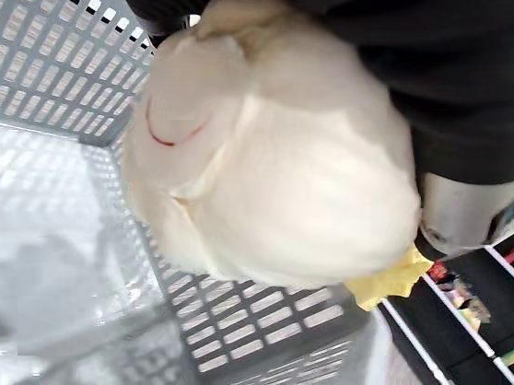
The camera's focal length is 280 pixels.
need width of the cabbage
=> approximately 8.1 cm
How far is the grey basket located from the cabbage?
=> approximately 27.2 cm
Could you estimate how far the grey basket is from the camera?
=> approximately 23.7 cm
